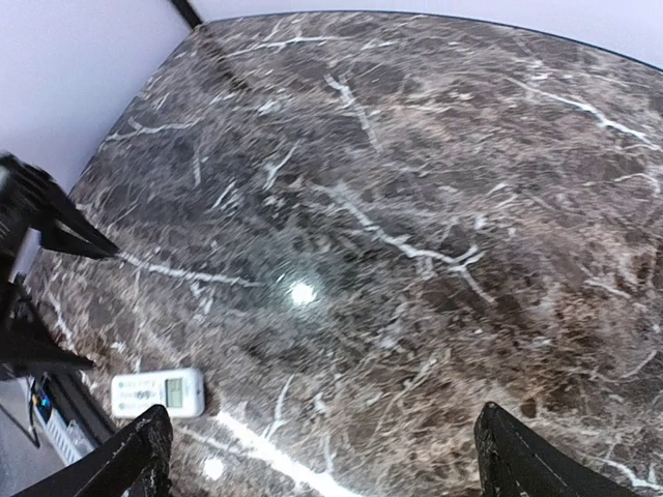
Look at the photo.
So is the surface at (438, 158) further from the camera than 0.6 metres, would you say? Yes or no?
no
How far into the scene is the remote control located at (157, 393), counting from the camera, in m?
Depth: 0.319 metres.
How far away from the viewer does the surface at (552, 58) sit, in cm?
Roughly 34.6 centimetres from the viewpoint.
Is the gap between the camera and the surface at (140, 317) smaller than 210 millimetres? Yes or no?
no
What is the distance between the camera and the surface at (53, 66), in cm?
About 50.5 centimetres.
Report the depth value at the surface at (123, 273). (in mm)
About 434 millimetres from the camera.
